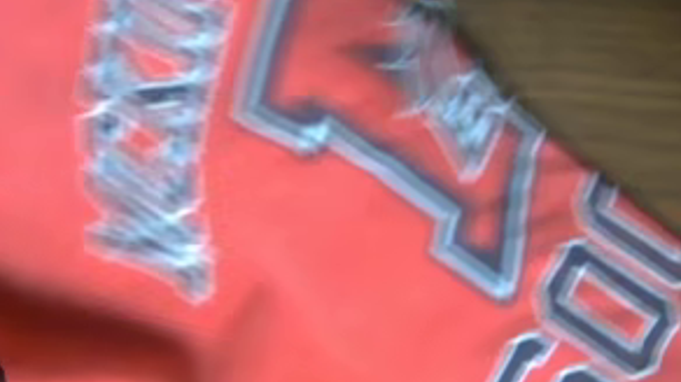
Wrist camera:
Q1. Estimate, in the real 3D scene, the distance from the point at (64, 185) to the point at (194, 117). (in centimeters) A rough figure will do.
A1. 5 cm.

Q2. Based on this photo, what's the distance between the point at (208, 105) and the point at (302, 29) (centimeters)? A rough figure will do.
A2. 4 cm.

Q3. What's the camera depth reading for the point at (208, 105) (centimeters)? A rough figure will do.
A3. 25 cm.

